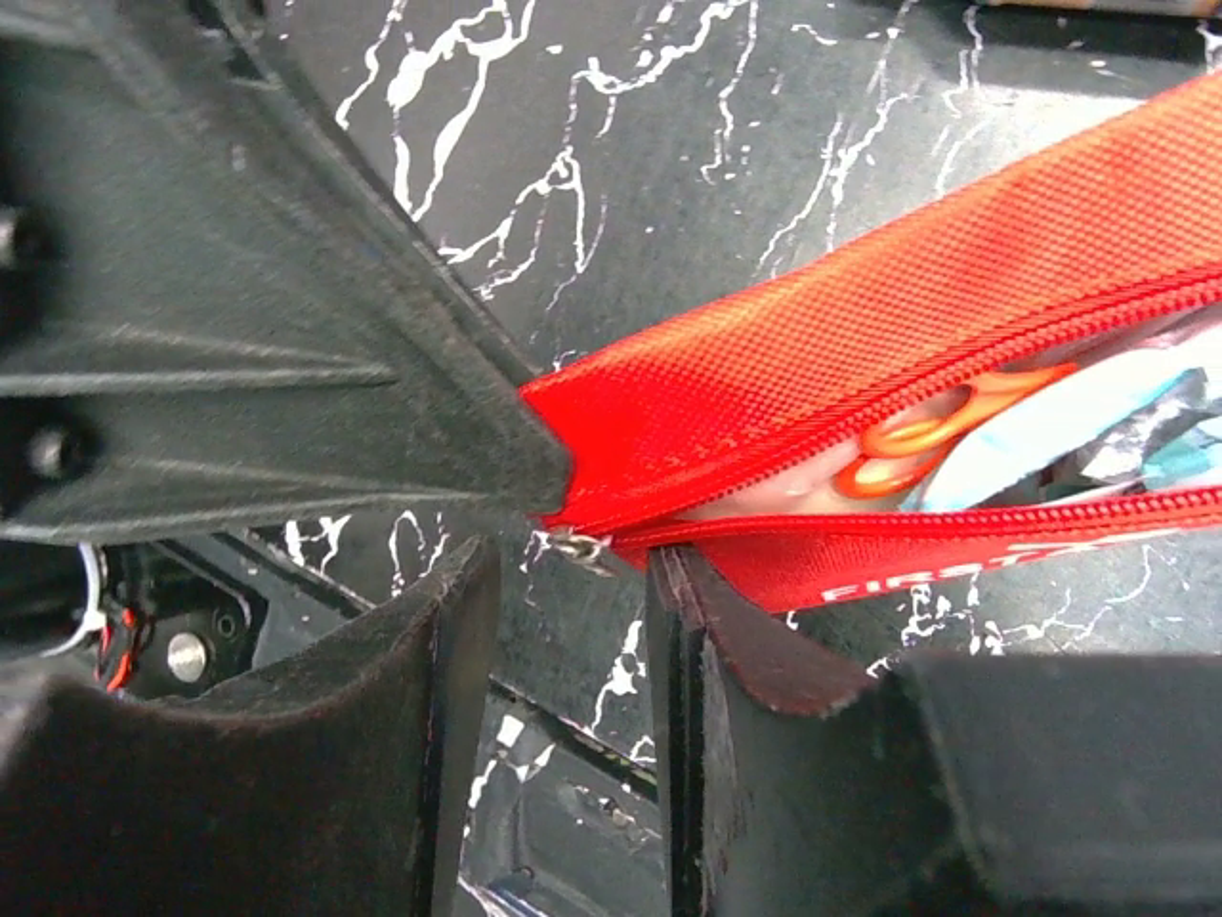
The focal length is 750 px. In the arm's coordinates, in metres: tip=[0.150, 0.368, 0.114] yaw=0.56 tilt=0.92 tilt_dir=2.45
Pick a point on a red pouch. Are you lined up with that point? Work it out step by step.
Red pouch: at (1089, 239)
Where the gripper would land if lowered straight down: (697, 511)
Error right in the picture ~ 0.084 m
Error up in the picture ~ 0.048 m
Picture right, in the arm's axes = (cos(yaw), sin(yaw)) = (cos(0.56), sin(0.56)) = (0.847, 0.531)
Picture up, in the arm's axes = (-sin(yaw), cos(yaw)) = (-0.531, 0.847)
Move = error right * picture right + error up * picture up = 0.084 * (0.847, 0.531) + 0.048 * (-0.531, 0.847) = (0.046, 0.085) m
Goal = tip + move = (0.150, 0.368) + (0.046, 0.085) = (0.196, 0.453) m
Distance to move = sqrt(0.046**2 + 0.085**2) = 0.097 m
Lined up (within 0.02 m)? 0.097 >= 0.02, so no
